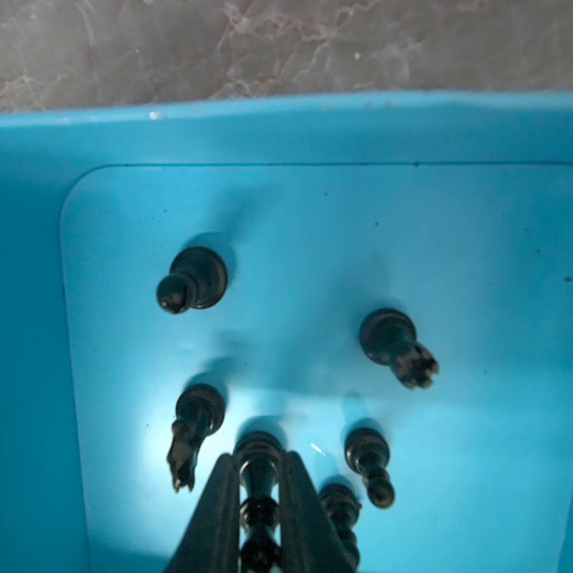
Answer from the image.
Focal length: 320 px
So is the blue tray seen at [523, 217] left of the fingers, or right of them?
I'd say right.

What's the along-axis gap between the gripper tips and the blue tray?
It's 3.5 centimeters.

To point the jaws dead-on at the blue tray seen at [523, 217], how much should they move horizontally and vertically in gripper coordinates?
Shift 8.4 centimeters to the right and 6.0 centimeters up.

